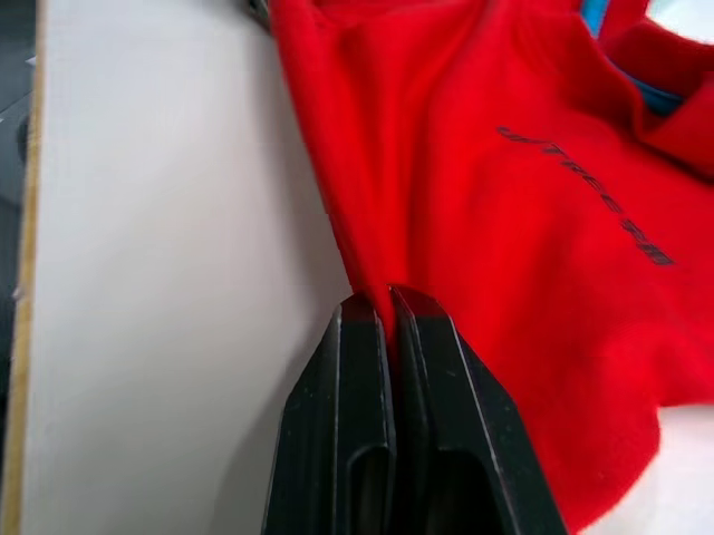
Seen from the camera, the spot at (537, 32) lies at a depth of 17.7 cm.
The z-distance from the camera to the spot at (370, 307) is 7.9 cm.
Comparing how far the spot at (666, 133) and the spot at (486, 281) are from the camera, the nearer is the spot at (486, 281).
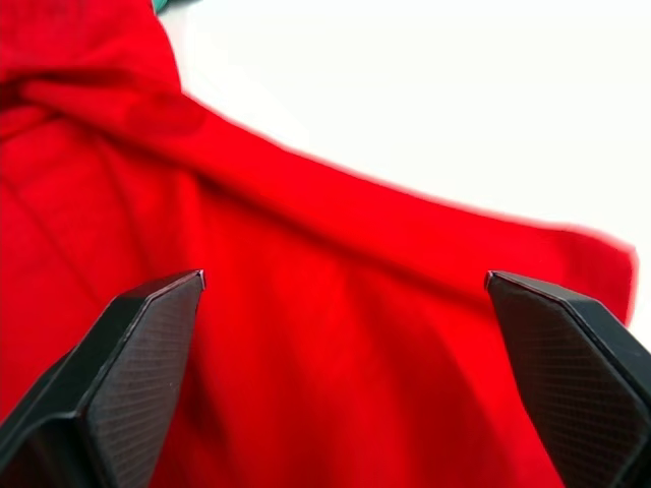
Seen from the camera, the spot at (133, 47) lies at a depth of 23.2 cm.
The z-distance from the camera to the spot at (426, 341) is 12.3 cm.
Comparing how far the spot at (343, 278) and the spot at (22, 23) are from the camera, the nearer is the spot at (343, 278).
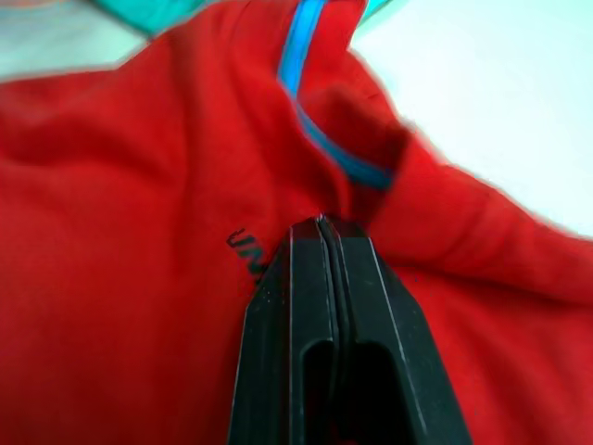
Seen from the camera, the spot at (127, 234) lies at a depth of 9.4 cm.
The z-distance from the camera to the spot at (301, 158) is 10.0 cm.
Comparing how far the spot at (233, 64) and the spot at (86, 357) are from the camera, the nearer is the spot at (86, 357).
